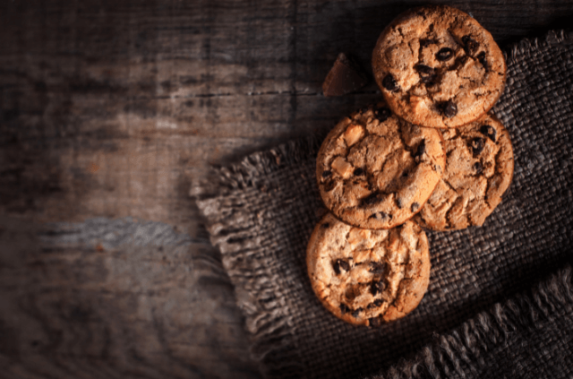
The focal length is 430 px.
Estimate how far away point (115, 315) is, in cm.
27.0
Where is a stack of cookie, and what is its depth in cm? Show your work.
Location: (409, 165)
Edge pixels: (347, 321), (468, 17)
Apparent size = √((468 - 347)² + (321 - 17)²) = 327 px
Physical size ≈ 15.6 cm
Depth = focal length · physical size / apparent size = 430 · 15.6 / 327 = 20.5 cm
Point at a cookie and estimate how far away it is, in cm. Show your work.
Location: (439, 66)
Edge pixels: (376, 45), (501, 90)
Apparent size = √((501 - 376)² + (90 - 45)²) = 133 px
Physical size ≈ 6.2 cm
Depth = focal length · physical size / apparent size = 430 · 6.2 / 133 = 20.0 cm
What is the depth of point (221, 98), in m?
0.25
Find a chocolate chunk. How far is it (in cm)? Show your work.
Location: (344, 77)
Edge pixels: (322, 91), (361, 67)
Apparent size = √((361 - 322)² + (91 - 67)²) = 46 px
Physical size ≈ 2.4 cm
Depth = focal length · physical size / apparent size = 430 · 2.4 / 46 = 22.4 cm
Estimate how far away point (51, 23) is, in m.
0.27
